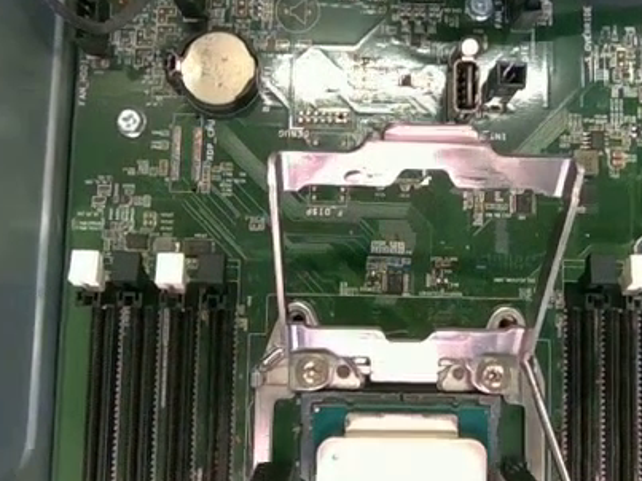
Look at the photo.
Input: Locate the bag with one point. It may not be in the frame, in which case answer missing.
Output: missing
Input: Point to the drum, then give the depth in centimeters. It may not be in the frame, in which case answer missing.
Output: missing
Input: Give the pixel coordinates of the coin battery. It may not be in the frame, in which case answer missing.
Output: <219, 75>
Input: what's the real distance point <16, 432> to point <86, 349>
Report lengths in centimeters. Digits only.
Output: 2.5
